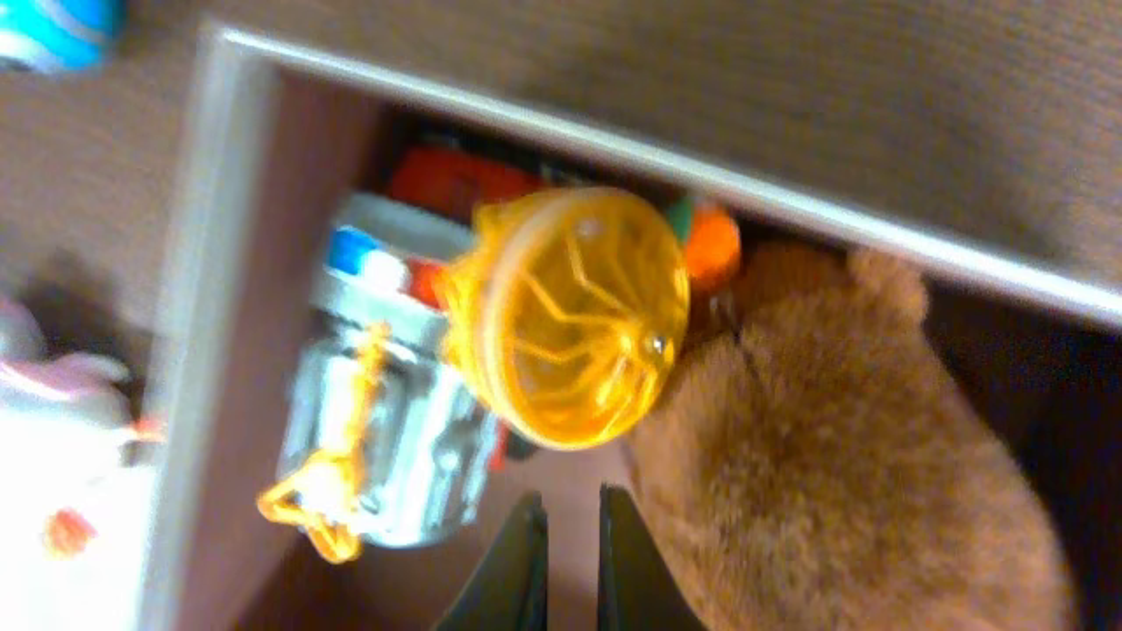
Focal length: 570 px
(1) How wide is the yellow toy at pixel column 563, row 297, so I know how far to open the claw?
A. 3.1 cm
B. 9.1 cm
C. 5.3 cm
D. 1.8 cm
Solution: C. 5.3 cm
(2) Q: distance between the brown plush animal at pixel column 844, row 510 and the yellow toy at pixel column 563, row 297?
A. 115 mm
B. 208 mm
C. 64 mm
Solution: C. 64 mm
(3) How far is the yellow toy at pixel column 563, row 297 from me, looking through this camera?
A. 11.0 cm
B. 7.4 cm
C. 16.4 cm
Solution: A. 11.0 cm
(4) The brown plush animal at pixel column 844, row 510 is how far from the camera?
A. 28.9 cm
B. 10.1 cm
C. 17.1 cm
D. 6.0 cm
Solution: B. 10.1 cm
